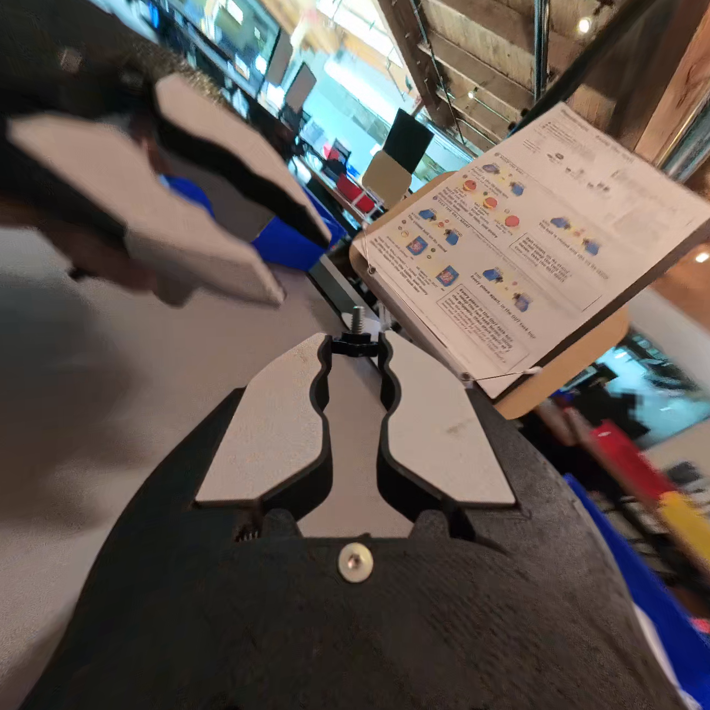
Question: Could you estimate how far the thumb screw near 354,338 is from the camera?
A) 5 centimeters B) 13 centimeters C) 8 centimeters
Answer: B) 13 centimeters

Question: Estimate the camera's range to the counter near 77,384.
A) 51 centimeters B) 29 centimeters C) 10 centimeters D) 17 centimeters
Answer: D) 17 centimeters

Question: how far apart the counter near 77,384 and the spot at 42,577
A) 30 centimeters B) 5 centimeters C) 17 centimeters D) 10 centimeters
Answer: D) 10 centimeters

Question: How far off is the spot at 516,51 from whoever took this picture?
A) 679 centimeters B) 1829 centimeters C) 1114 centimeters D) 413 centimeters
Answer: D) 413 centimeters

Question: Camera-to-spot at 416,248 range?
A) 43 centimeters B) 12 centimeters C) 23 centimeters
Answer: A) 43 centimeters

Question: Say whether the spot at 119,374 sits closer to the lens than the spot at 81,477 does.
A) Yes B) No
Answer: B) No

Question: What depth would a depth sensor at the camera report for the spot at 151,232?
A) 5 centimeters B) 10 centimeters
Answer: B) 10 centimeters

